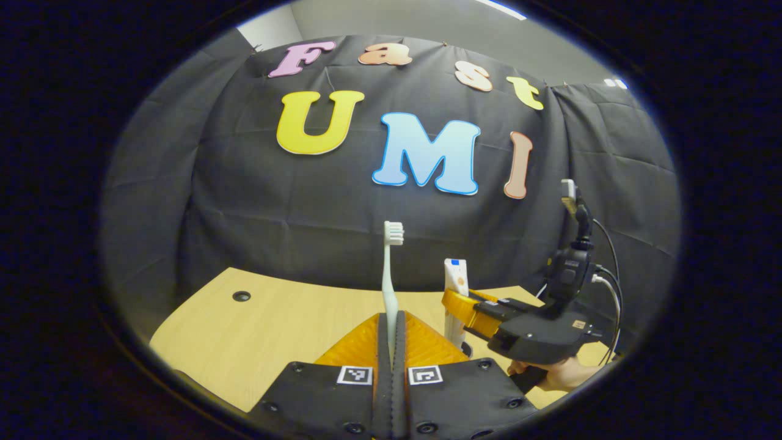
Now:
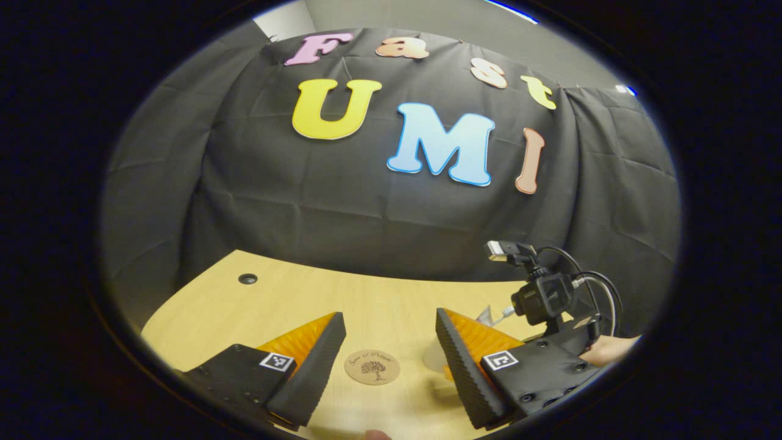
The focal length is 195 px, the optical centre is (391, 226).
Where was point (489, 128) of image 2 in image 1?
[475, 134]
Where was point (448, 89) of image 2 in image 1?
[432, 96]
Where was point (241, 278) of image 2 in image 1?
[235, 296]
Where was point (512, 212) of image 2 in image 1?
[502, 219]
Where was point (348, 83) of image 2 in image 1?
[331, 94]
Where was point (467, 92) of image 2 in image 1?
[451, 97]
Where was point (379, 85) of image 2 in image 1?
[361, 96]
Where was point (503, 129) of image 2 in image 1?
[489, 134]
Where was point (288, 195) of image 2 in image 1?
[276, 211]
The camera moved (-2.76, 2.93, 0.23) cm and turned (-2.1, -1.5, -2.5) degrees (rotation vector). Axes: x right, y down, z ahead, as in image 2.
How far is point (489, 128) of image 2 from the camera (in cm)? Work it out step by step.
Same point in image 1: (475, 134)
Lens distortion: too large to triangulate
Depth: about 66.9 cm
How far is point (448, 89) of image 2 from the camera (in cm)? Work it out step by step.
Same point in image 1: (432, 96)
Lens distortion: too large to triangulate
Depth: about 62.0 cm
